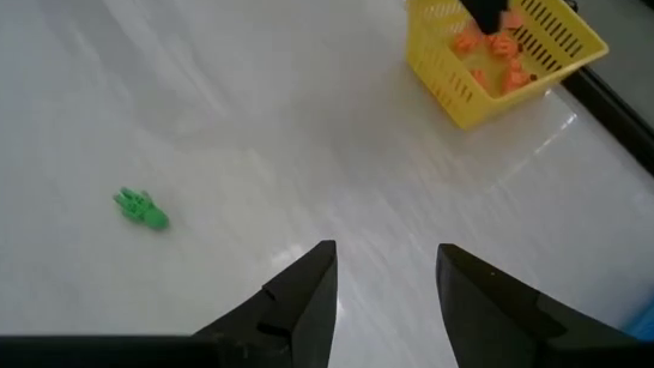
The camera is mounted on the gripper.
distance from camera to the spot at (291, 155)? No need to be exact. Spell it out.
Two hundred ninety-eight millimetres
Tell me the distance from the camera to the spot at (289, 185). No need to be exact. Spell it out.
Two hundred eighty-seven millimetres
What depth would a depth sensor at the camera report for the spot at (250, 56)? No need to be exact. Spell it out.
Three hundred thirty-two millimetres
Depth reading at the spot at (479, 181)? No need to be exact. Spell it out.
Three hundred seventeen millimetres
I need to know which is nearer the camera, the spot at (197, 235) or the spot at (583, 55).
The spot at (197, 235)
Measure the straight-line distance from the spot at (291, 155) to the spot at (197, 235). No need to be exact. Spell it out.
Eighty-nine millimetres
